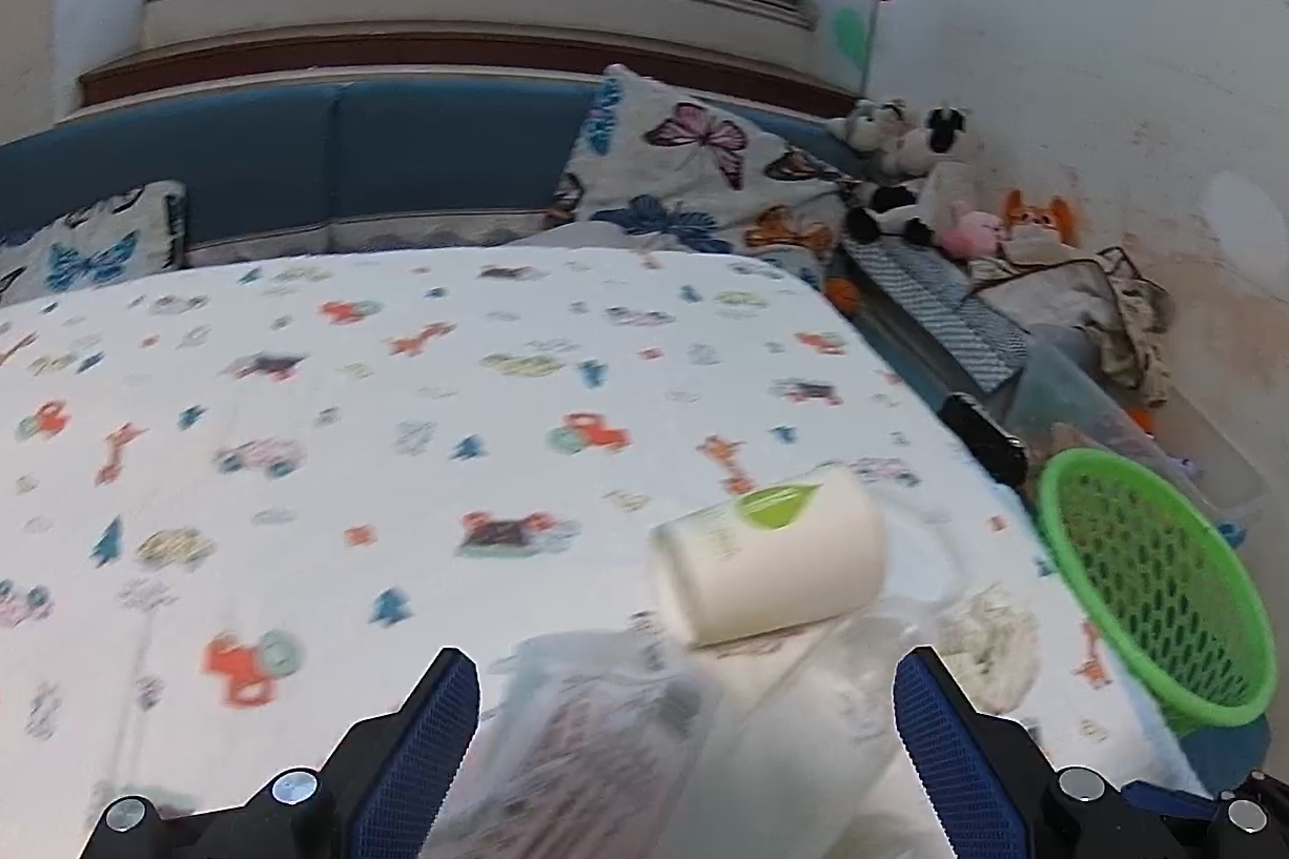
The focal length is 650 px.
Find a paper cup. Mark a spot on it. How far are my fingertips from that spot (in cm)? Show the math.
Where the fingertips would meet: pixel (680, 656), depth: about 13.1 cm
Paper cup: pixel (797, 552), depth: about 25.1 cm
Ahead = object depth - fingertip depth = 25.1 - 13.1 = 12.0 cm
Right of the fingertips: about 4.6 cm
Down from the fingertips: about -0.9 cm
Total distance = sqrt(ahead^2 + right^2 + down^2) = sqrt(12.0^2 + 4.6^2 + (-0.9)^2) = 12.9 cm
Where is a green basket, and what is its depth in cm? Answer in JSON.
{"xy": [1165, 590], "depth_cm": 48.6}
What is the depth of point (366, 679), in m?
0.23
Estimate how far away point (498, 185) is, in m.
1.11
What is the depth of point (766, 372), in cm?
46.7
